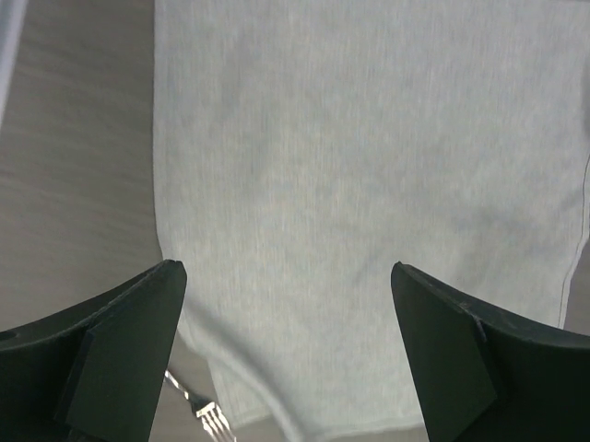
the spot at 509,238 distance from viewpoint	0.426 m.
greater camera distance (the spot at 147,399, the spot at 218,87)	The spot at 218,87.
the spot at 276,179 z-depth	0.339 m.
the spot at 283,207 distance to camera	0.347 m.
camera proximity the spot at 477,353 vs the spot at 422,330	The spot at 477,353.
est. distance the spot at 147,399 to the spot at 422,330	0.087 m.
